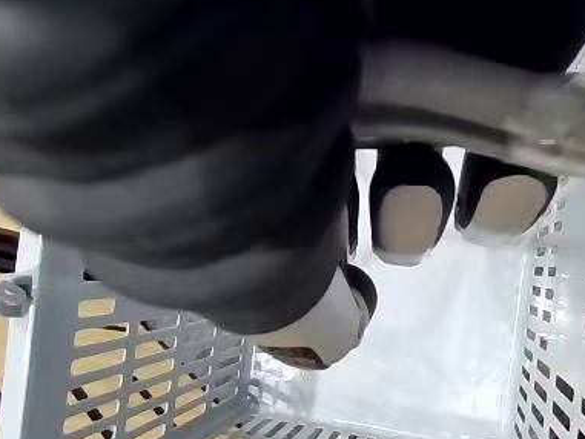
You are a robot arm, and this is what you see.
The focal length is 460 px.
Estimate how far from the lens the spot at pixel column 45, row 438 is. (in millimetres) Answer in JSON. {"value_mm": 230}
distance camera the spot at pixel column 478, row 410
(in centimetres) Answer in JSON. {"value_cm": 32.7}
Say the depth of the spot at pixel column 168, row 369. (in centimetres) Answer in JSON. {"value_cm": 29.3}
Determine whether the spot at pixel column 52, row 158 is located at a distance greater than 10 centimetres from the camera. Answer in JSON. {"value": false}
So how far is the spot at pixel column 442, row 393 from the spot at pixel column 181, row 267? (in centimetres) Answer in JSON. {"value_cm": 32.7}
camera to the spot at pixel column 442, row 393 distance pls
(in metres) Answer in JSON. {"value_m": 0.336}
